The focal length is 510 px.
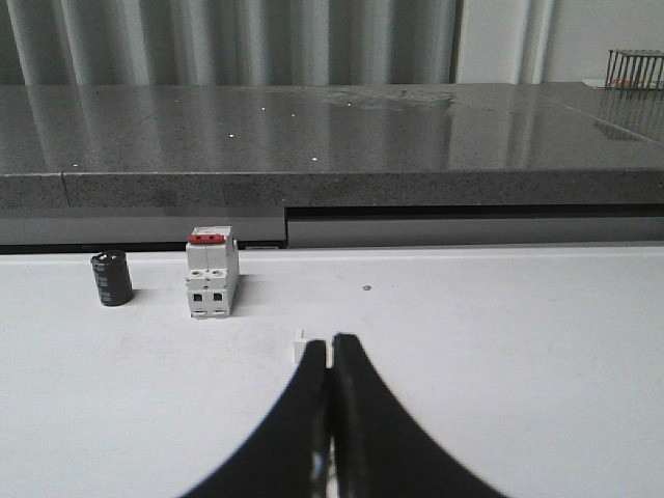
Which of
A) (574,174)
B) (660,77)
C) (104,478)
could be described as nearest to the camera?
(104,478)

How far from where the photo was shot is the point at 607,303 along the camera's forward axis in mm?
491

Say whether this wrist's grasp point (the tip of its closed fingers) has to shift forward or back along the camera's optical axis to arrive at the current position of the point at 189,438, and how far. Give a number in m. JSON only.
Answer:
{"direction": "forward", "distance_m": 0.226}

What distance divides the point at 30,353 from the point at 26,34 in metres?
0.788

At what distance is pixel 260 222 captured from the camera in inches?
22.95

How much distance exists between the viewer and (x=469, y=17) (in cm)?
101.1

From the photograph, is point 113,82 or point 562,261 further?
point 113,82

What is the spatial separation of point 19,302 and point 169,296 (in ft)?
0.468

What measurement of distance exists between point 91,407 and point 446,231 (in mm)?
404

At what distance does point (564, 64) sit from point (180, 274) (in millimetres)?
931

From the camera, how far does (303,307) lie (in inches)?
19.10

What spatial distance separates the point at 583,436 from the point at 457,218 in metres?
0.293

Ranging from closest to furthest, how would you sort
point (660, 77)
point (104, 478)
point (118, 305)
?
point (104, 478) < point (118, 305) < point (660, 77)

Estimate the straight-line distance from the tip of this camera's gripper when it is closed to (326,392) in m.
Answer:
0.029

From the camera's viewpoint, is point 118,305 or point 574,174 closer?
point 118,305

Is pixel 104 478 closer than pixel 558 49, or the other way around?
pixel 104 478

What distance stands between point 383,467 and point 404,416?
0.016 m

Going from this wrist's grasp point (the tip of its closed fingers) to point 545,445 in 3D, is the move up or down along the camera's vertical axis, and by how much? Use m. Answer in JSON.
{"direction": "down", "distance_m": 0.104}

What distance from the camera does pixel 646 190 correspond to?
1.831 ft

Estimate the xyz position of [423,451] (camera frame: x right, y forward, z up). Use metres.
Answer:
(0.013, 0.070, -0.029)

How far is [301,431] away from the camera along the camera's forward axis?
7.6 centimetres

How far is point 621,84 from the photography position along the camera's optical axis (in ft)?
3.410

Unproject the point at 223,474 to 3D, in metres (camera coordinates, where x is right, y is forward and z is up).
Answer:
(-0.013, 0.066, -0.030)

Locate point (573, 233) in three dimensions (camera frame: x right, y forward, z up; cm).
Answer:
(28.7, 60.5, 0.4)

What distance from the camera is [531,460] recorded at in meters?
0.325

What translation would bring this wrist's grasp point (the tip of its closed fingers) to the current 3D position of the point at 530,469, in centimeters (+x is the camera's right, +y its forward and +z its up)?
(12.2, 20.2, -11.2)

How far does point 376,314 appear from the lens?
18.65 inches
